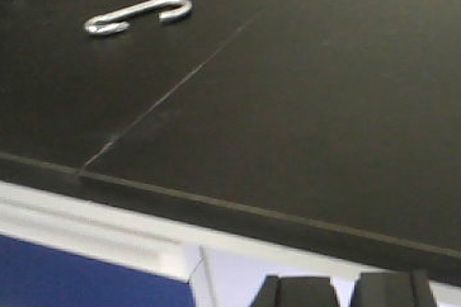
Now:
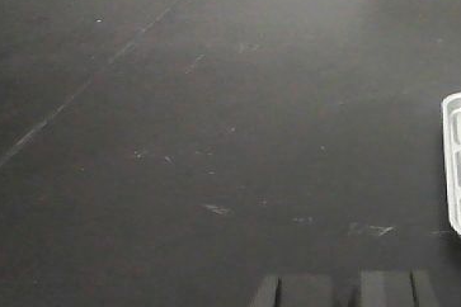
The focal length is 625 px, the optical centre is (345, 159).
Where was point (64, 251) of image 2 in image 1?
[285, 92]
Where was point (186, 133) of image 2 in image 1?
[359, 31]
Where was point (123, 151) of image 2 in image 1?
[315, 39]
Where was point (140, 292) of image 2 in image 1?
[343, 117]
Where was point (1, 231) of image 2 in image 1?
[240, 78]
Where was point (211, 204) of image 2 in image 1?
[385, 74]
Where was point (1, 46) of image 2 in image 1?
out of view
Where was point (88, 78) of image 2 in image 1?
out of view
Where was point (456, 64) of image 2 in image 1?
out of view
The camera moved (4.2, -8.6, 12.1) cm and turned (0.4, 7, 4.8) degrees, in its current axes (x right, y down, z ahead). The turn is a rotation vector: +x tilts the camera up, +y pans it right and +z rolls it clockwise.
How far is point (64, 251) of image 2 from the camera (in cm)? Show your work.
Same point in image 1: (285, 92)
Lens distortion: small
Without the rotation = (285, 92) rotated by (-0.4, -7, -4.8) degrees = (201, 104)
Shift in y = 104 − 251 = -147 px
Pixels from centre = 104 − 159 = -55 px
Depth = (focal length × move down − pixels from centre × move ahead) / shift = (625 × (-8.6) − (-55) × 12.1) / (-147) = (-5375 − (-665.5)) / (-147) = -4709.5 / (-147) = 32.0 cm
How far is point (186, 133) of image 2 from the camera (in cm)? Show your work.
Same point in image 1: (359, 31)
Lens distortion: small
Without the rotation = (359, 31) rotated by (-0.4, -7, -4.8) degrees = (272, 37)
Shift in y = 37 − 133 = -96 px
Pixels from centre = 37 − 159 = -122 px
Depth = (focal length × move down − pixels from centre × move ahead) / shift = (625 × (-8.6) − (-122) × 12.1) / (-96) = (-5375 − (-1476.2)) / (-96) = -3898.8 / (-96) = 40.6 cm
